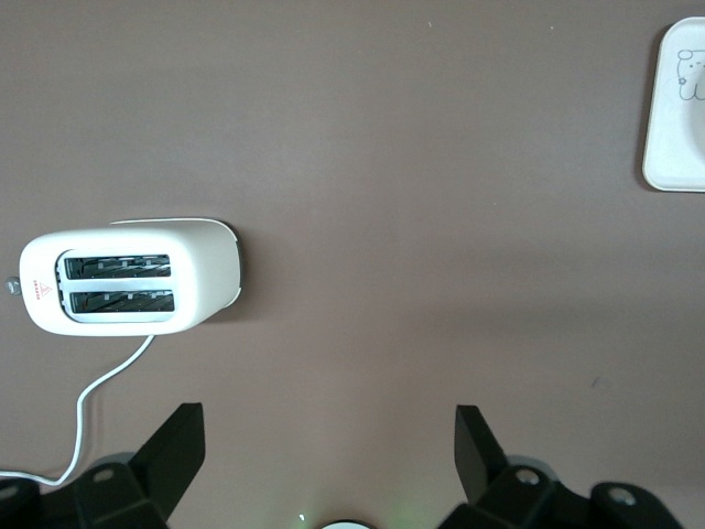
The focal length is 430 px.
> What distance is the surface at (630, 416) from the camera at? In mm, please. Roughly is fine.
650 millimetres.
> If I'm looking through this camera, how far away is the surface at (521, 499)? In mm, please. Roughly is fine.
96 millimetres.
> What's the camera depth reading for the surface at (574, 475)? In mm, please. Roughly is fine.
670 millimetres.
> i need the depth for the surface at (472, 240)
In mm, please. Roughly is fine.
620 millimetres.
